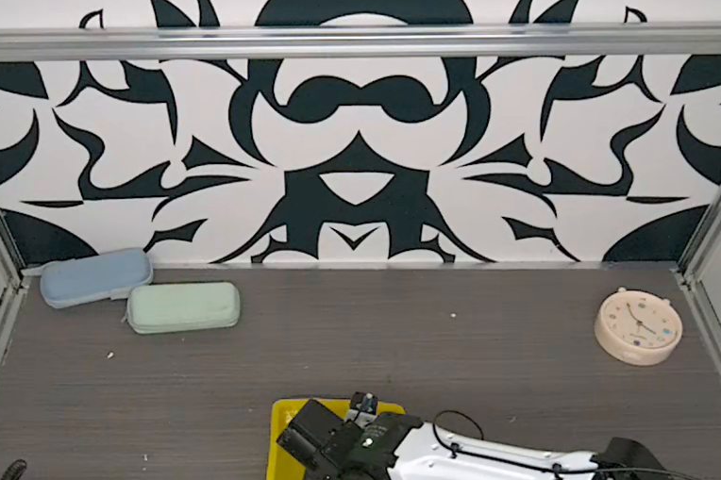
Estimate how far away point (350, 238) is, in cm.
124.5
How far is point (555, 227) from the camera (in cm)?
122.4
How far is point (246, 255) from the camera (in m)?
1.268
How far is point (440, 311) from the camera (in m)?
1.177
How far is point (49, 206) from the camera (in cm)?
116.6
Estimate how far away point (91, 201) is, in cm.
116.7
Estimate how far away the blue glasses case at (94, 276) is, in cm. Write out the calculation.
Actual span ~ 18.4 cm
Opposite edges: (38, 288), (151, 265)
Apparent span = sqrt((151 - 38)**2 + (288 - 265)**2) = 115 px
Focal length ~ 720 px
Depth = focal length * actual span / apparent span = 720 * 18.4 / 115 = 115.2 cm
